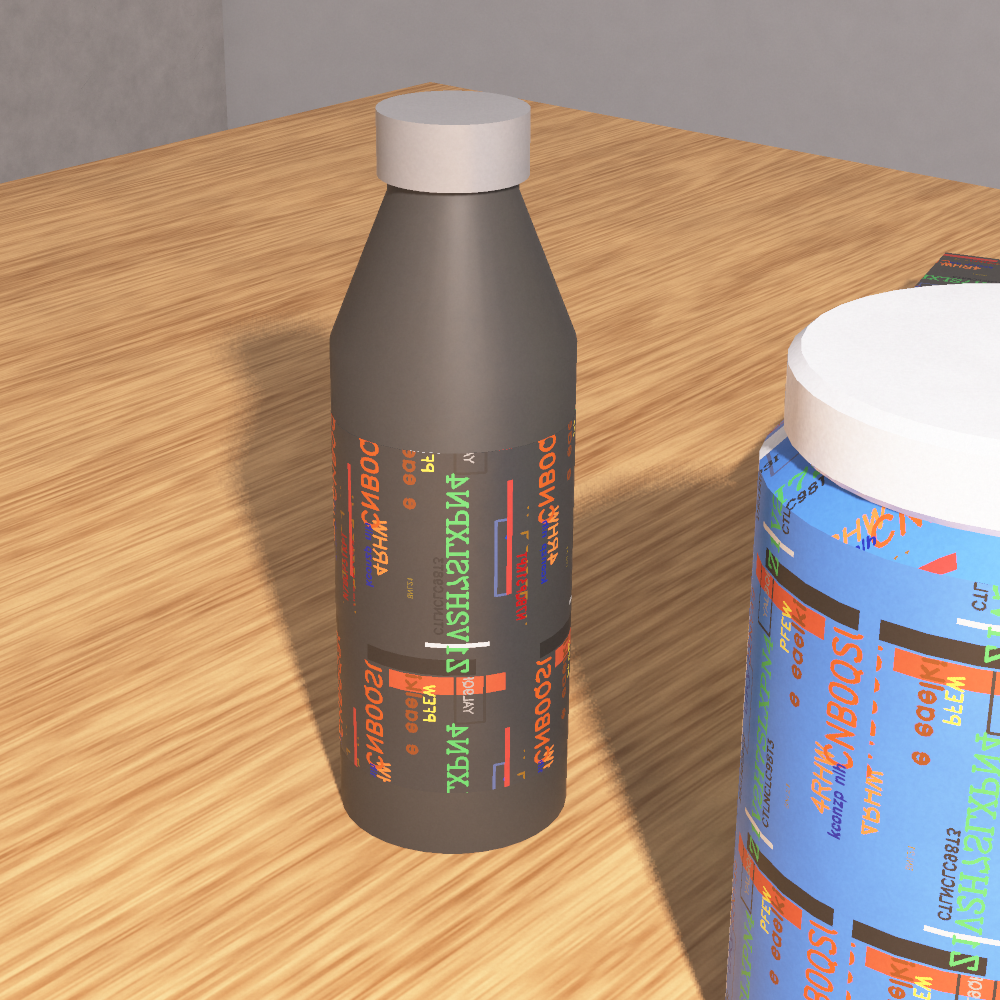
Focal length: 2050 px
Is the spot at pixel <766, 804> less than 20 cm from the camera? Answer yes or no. no
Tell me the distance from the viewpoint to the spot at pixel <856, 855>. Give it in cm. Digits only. 32.3
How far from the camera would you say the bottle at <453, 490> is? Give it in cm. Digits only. 40.2
